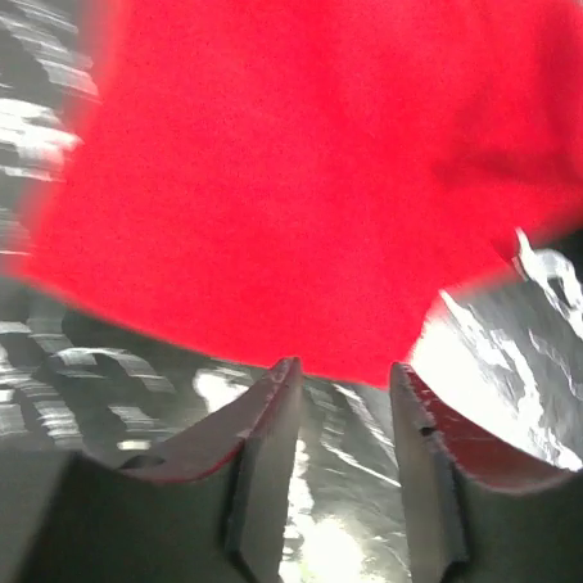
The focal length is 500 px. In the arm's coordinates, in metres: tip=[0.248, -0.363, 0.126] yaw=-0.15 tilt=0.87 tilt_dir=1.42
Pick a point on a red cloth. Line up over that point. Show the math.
Red cloth: pixel (293, 167)
Spot straight below the gripper: (347, 352)
Gap right in the picture ≈ -0.026 m
Gap up in the picture ≈ 0.087 m
Picture right, in the arm's axes = (cos(yaw), sin(yaw)) = (cos(-0.15), sin(-0.15)) = (0.989, -0.149)
Picture up, in the arm's axes = (-sin(yaw), cos(yaw)) = (0.149, 0.989)
Move = gap right * picture right + gap up * picture up = -0.026 * (0.989, -0.149) + 0.087 * (0.149, 0.989) = (-0.013, 0.090) m
Goal = tip + move = (0.248, -0.363) + (-0.013, 0.090) = (0.235, -0.273) m
Distance to move = sqrt((-0.013)^2 + 0.090^2) = 0.091 m
Lined up to begin with (within 0.02 m)? 0.091 >= 0.02, so no
